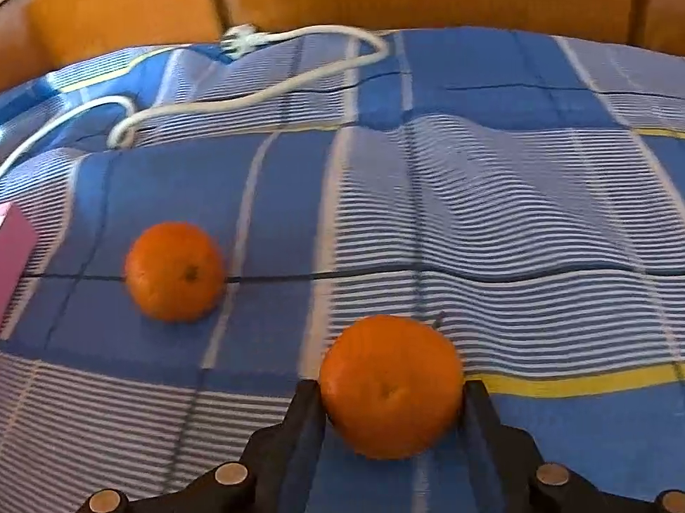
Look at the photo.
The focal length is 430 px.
Does the mandarin at [392, 384] fit in 3.3 inches of space side to side?
=> Yes.
Looking at this photo, is the mandarin at [392, 384] or the blue checked bedspread at [610, 235] farther from where the picture was taken?
=> The blue checked bedspread.
